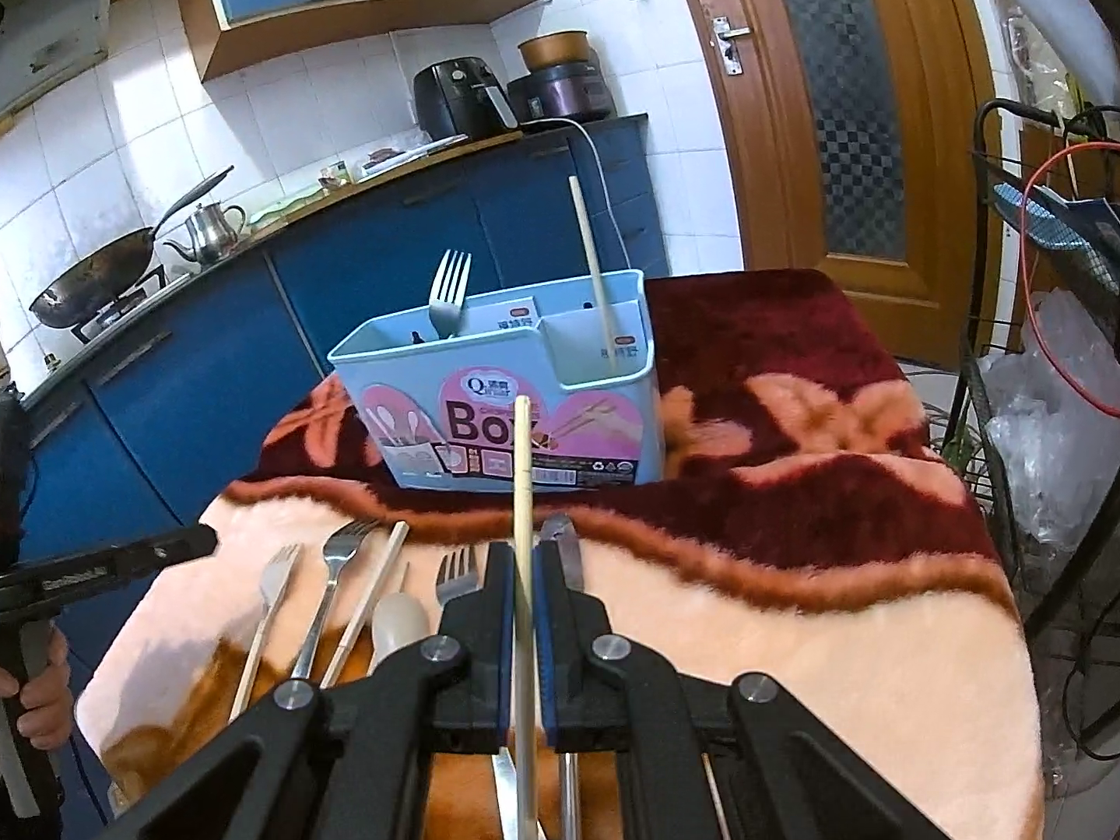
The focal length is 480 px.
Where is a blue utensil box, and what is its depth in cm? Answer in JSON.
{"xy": [500, 407], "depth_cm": 25.6}
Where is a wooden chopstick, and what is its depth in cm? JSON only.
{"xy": [521, 486], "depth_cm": 13.9}
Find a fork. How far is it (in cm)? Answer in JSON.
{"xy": [447, 296], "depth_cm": 29.3}
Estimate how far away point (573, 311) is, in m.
0.276
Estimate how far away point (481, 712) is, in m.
0.065
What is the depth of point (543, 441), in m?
0.264
